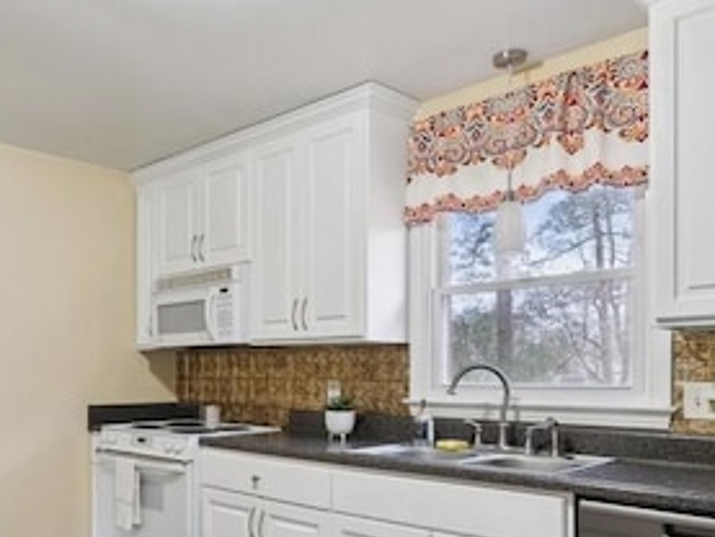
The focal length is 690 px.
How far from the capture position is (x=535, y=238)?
292 cm

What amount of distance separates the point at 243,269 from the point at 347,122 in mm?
831

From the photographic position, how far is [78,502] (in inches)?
136

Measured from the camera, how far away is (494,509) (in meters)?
2.11

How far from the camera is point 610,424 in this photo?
2.58 meters

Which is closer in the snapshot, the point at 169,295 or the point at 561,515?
the point at 561,515

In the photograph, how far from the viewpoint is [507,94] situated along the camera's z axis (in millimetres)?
2932

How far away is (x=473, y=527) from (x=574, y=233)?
1.24 metres

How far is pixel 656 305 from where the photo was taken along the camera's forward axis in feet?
7.43

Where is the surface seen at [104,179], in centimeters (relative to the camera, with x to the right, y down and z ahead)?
(-146, -50, 387)

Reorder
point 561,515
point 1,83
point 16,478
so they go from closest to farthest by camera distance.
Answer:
point 561,515 → point 1,83 → point 16,478

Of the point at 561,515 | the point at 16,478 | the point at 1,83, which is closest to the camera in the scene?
the point at 561,515

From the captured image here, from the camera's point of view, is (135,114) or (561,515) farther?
(135,114)

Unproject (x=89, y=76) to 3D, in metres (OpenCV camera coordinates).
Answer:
(-1.06, -0.74, 2.69)

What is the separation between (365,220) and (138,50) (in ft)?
3.60

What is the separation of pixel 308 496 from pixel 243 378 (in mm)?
1378

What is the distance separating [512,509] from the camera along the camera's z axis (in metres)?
2.07

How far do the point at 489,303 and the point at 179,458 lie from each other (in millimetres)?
1509

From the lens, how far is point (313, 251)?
3.09 meters

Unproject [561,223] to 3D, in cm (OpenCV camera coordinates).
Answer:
(74, -15, 288)

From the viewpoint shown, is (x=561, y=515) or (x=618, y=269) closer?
(x=561, y=515)

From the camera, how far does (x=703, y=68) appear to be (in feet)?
7.39

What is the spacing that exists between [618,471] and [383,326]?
109cm
